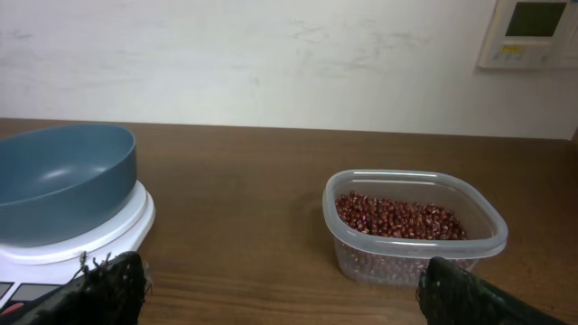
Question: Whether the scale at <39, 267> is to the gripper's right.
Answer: no

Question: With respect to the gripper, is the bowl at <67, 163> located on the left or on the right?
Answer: left

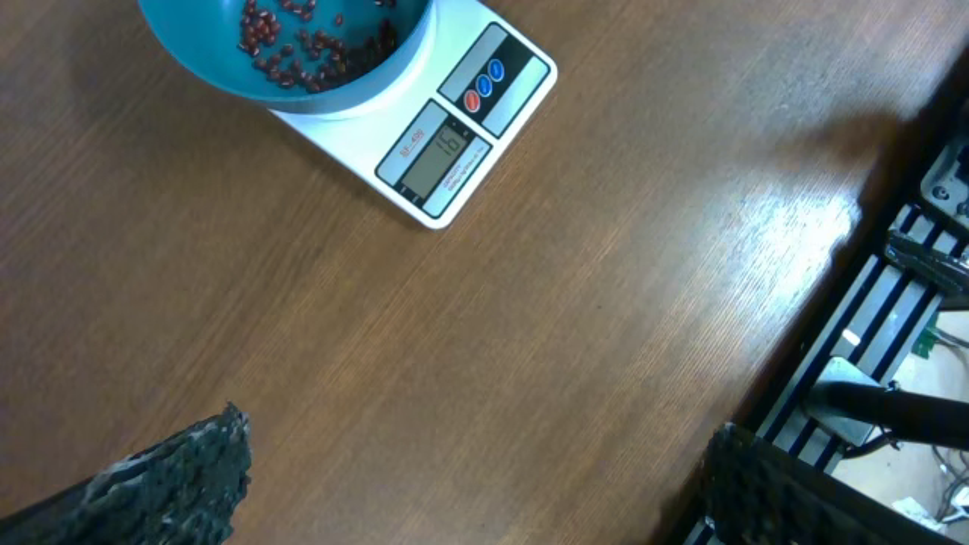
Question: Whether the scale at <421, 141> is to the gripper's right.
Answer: no

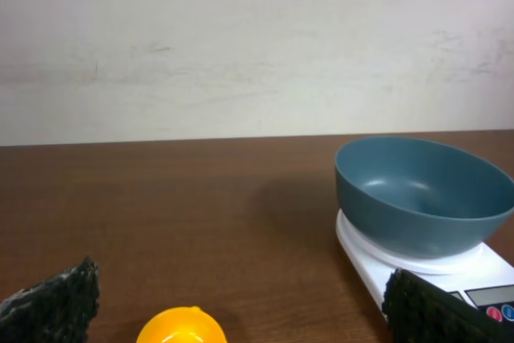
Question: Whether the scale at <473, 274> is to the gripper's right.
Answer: yes

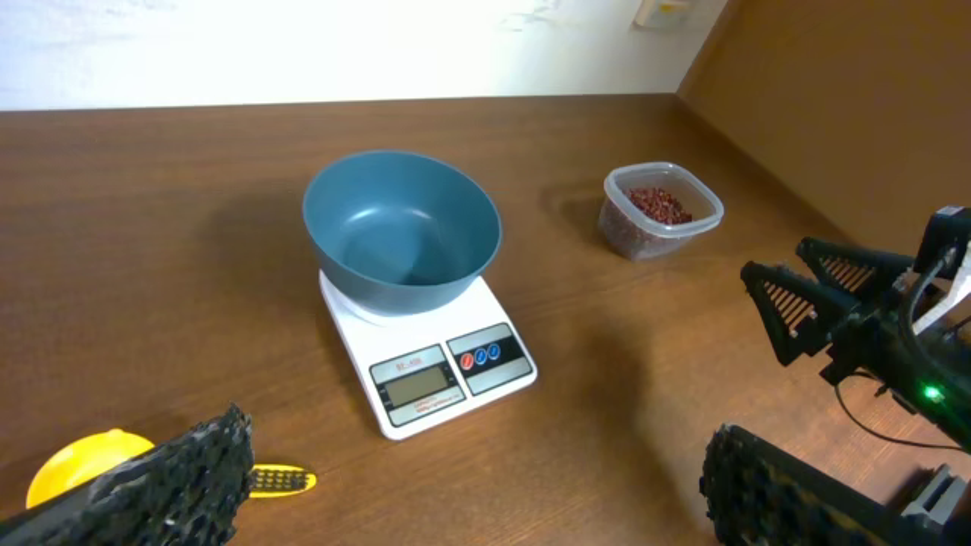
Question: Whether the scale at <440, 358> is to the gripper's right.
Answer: no

